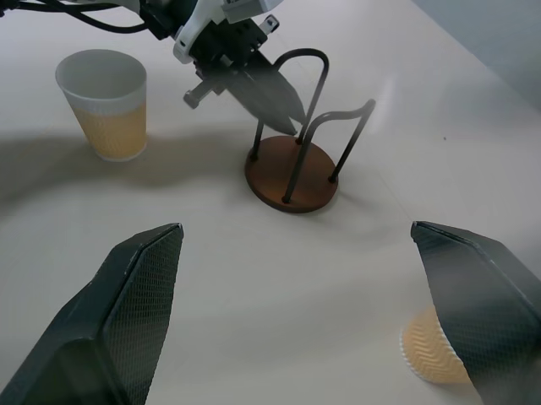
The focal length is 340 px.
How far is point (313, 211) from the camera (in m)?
0.352
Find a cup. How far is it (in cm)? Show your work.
Position in the image: (102, 82)
Opposite edges: (100, 50), (102, 158)
Span in pixels = √((102 - 100)² + (158 - 50)²) = 108 px
Actual span ≈ 10.1 cm
Depth = focal length × actual span / span in pixels = 340 × 10.1 / 108 = 31.8 cm
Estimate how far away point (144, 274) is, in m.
0.073
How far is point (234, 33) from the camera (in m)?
0.260
